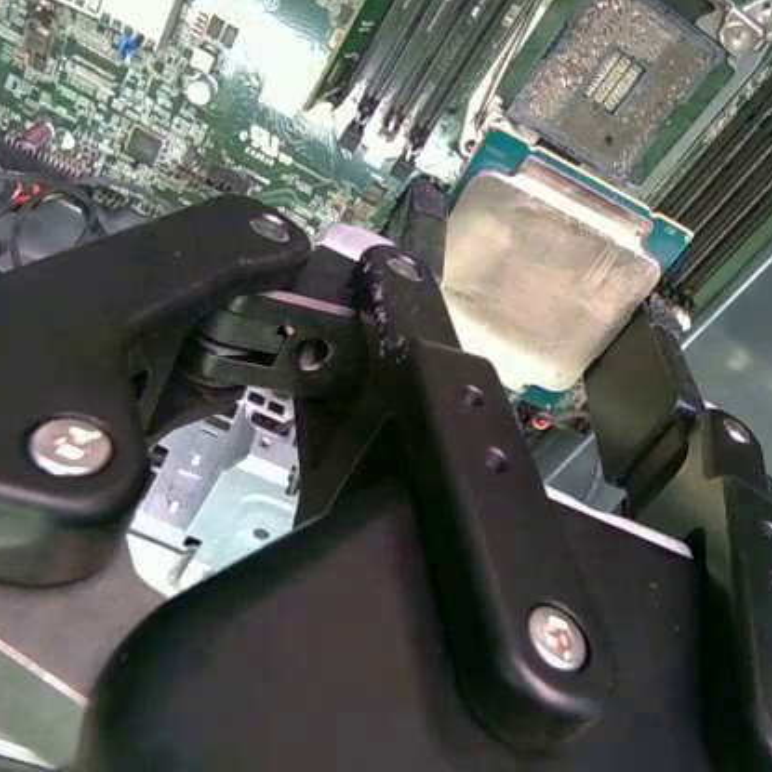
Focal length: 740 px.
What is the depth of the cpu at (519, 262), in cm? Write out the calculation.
Actual size ~ 4.2 cm
Opposite edges: (446, 220), (626, 324)
Size in pixels = sqrt((626 - 446)**2 + (324 - 220)**2) = 208 px
Distance from the camera = focal length * actual size / size in pixels = 740 * 4.2 / 208 = 14.9 cm
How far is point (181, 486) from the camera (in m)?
0.287
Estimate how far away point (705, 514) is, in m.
0.098
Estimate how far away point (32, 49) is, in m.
0.252
